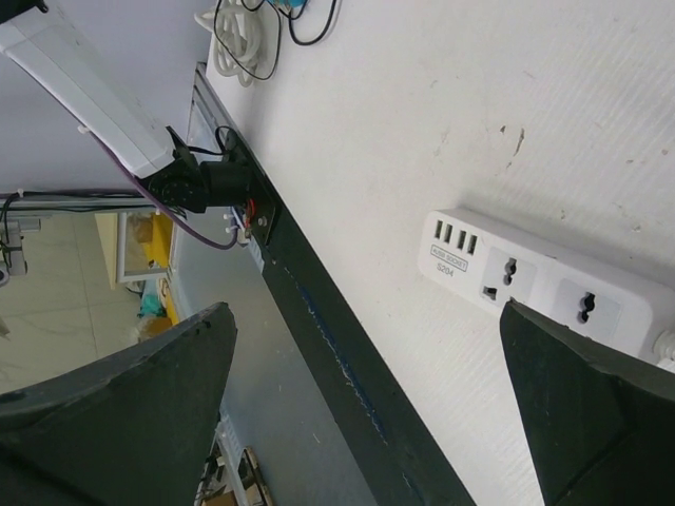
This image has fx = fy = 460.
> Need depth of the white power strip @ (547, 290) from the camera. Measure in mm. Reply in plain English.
The white power strip @ (547, 290) sits 239 millimeters from the camera.
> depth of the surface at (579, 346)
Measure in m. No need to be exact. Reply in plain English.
In camera coordinates, the surface at (579, 346) has a depth of 0.10 meters.
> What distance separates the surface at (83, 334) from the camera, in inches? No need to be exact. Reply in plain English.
In this image, the depth of the surface at (83, 334) is roughly 113 inches.
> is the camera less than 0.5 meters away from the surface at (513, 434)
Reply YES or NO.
YES.
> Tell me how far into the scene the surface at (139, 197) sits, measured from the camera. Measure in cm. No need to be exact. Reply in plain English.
The estimated depth of the surface at (139, 197) from the camera is 94 centimeters.
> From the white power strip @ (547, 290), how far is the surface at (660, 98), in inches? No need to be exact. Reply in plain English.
Going straight from the white power strip @ (547, 290) to the surface at (660, 98) covers 4 inches.
